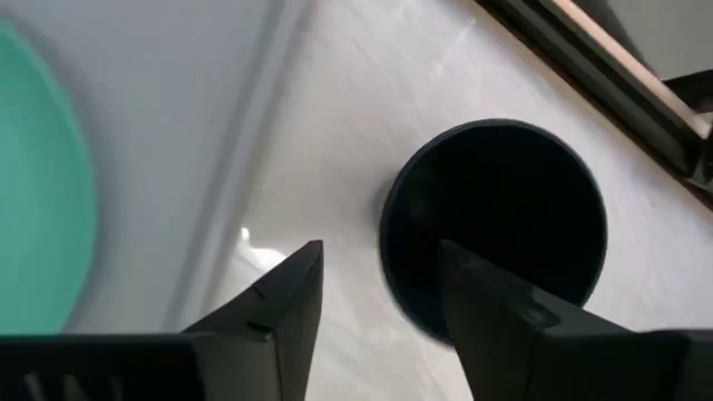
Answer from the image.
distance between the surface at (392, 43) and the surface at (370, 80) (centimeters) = 2.6
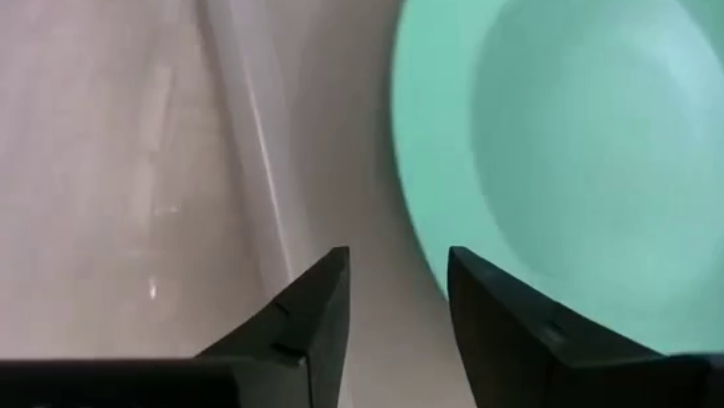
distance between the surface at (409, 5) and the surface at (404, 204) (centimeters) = 6.9
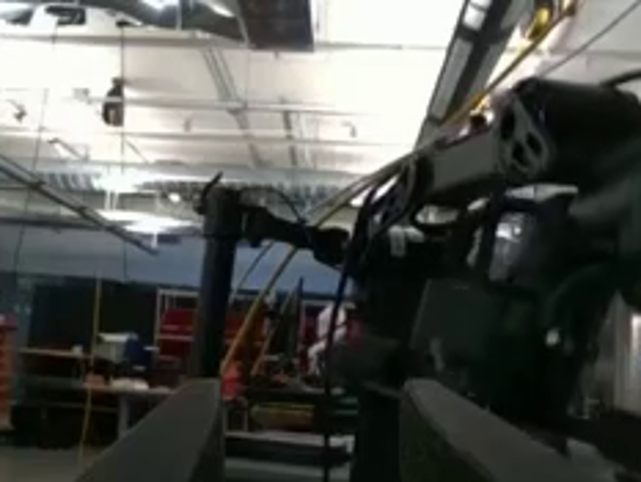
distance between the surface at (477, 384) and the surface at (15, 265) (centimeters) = 494.1
